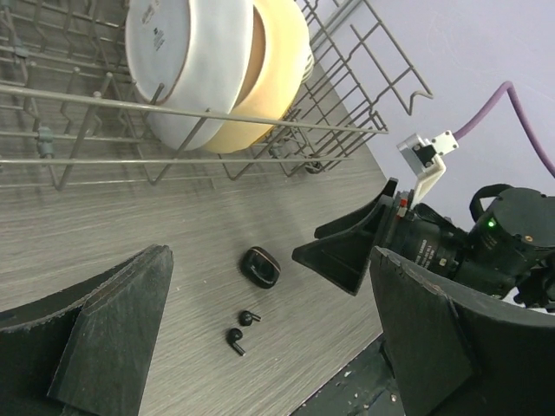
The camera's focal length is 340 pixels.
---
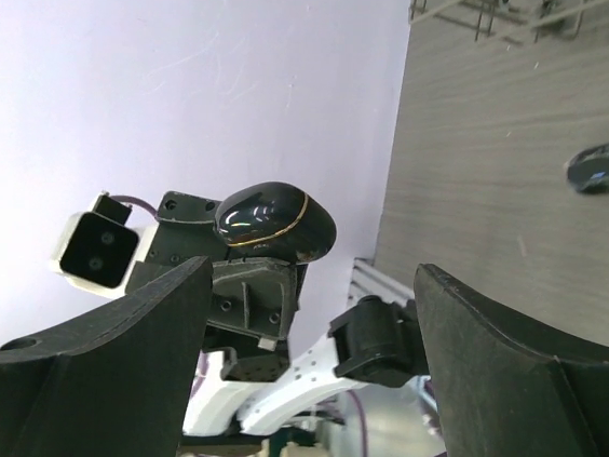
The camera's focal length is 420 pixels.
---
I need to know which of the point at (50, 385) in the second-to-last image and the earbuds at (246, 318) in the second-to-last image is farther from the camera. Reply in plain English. Between the earbuds at (246, 318) in the second-to-last image and the point at (50, 385) in the second-to-last image, the one that lies farther from the camera is the earbuds at (246, 318) in the second-to-last image.
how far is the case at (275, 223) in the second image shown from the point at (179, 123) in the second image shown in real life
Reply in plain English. The actual distance between the point at (179, 123) in the second image shown and the case at (275, 223) in the second image shown is close to 566 millimeters.
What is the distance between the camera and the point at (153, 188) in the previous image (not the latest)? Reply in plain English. From the lens, the point at (153, 188) in the previous image (not the latest) is about 401 millimeters away.
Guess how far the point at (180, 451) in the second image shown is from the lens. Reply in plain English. The point at (180, 451) in the second image shown sits 523 millimeters from the camera.
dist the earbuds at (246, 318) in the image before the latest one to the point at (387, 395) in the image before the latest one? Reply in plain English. Straight-line distance, the earbuds at (246, 318) in the image before the latest one to the point at (387, 395) in the image before the latest one: 261 millimeters.
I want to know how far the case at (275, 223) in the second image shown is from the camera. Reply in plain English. Seen from the camera, the case at (275, 223) in the second image shown lies at a depth of 170 millimeters.
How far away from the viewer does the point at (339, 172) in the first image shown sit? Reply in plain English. Along the camera's viewing axis, the point at (339, 172) in the first image shown is 702 millimeters out.
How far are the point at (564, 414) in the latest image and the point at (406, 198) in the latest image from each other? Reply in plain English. The 3D distance between the point at (564, 414) in the latest image and the point at (406, 198) in the latest image comes to 605 millimeters.
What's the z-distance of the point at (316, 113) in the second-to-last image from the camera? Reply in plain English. Looking through the camera, the point at (316, 113) in the second-to-last image is about 762 millimeters away.
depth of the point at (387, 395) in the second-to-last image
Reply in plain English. The estimated depth of the point at (387, 395) in the second-to-last image from the camera is 486 millimeters.
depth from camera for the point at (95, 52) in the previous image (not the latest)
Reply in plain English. The range from the camera to the point at (95, 52) in the previous image (not the latest) is 421 millimeters.
